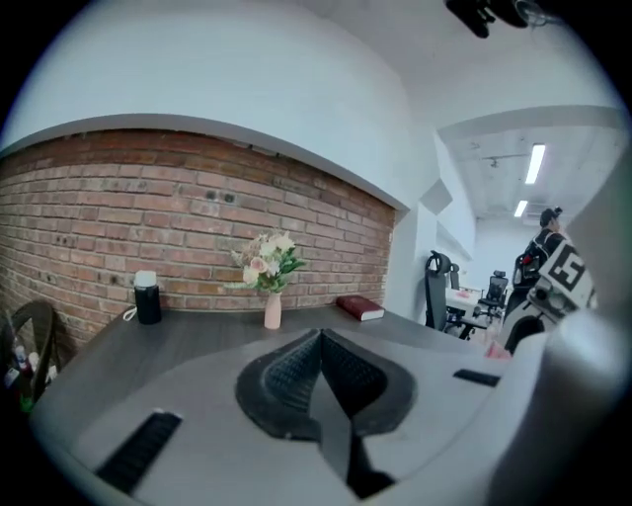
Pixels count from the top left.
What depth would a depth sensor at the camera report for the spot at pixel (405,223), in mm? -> Roughly 967 millimetres.
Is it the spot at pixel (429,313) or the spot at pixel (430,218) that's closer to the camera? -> The spot at pixel (429,313).
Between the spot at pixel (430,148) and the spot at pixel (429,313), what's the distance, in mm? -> Roughly 1136 millimetres.
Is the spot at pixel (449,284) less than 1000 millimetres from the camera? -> No.
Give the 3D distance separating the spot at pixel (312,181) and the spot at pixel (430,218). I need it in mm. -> Roughly 976 millimetres.
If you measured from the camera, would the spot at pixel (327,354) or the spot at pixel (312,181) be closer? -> The spot at pixel (327,354).
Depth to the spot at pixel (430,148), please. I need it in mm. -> Roughly 771 millimetres.
